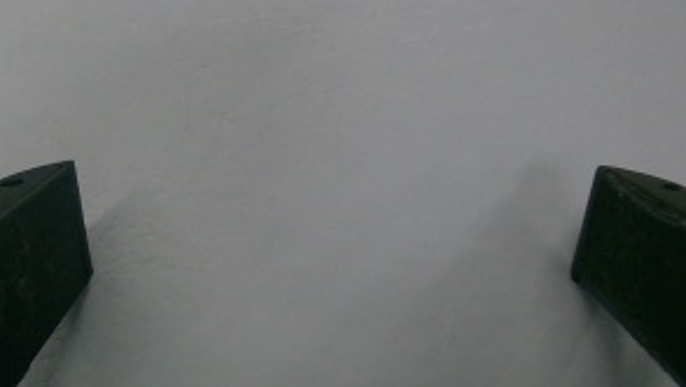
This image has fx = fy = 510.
The point at (584, 325) is how far from the camera? -> around 99 mm
Distance from the point at (584, 325) to the point at (166, 343)? -> around 78 mm
Which is nearer in depth, the point at (36, 313) or the point at (166, 343)? -> the point at (36, 313)
